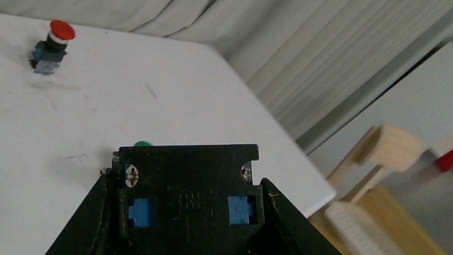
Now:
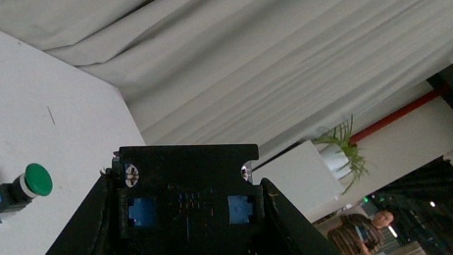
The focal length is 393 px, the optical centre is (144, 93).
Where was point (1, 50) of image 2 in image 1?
[91, 44]
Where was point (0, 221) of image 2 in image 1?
hidden
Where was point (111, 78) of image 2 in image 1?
[202, 38]
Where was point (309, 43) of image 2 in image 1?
out of view
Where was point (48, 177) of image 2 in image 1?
hidden
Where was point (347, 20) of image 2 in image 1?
out of view
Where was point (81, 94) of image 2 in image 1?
[176, 62]
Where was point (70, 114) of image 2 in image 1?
[169, 84]
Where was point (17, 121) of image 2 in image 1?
[120, 104]
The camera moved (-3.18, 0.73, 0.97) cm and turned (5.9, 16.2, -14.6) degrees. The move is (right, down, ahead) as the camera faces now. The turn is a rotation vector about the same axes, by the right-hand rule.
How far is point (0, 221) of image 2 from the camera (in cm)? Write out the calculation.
In image 1: hidden, so can't triangulate
Depth ≈ 43.1 cm
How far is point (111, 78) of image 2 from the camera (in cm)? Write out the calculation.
In image 1: (202, 38)
Lens distortion: small
Without the rotation = (202, 38) rotated by (-5.9, -16.2, 14.6) degrees = (98, 81)
Shift in x = 98 - 111 = -13 px
Pixels from centre = 98 - 144 = -46 px
Depth = (focal length · move right - pixels from centre · move ahead) / shift = (393 · (-3.18) - (-46) · 0.97) / (-13) = (-1249.74 - (-44.62)) / (-13) = -1205.12 / (-13) = 92.7 cm
